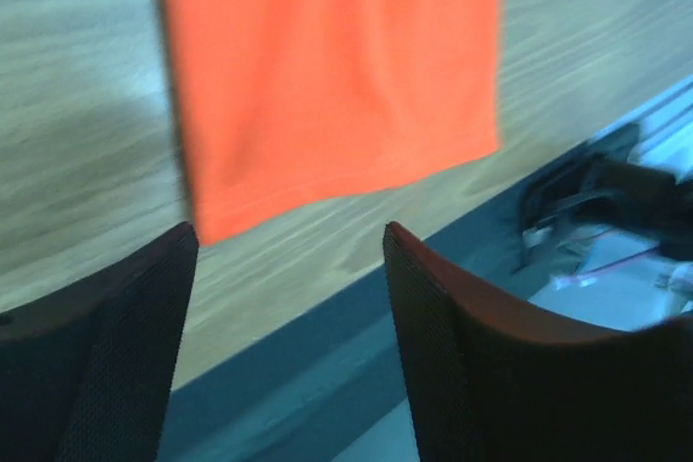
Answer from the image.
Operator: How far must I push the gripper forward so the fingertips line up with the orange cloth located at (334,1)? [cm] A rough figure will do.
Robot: approximately 12 centimetres
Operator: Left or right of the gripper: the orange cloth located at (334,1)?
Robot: right
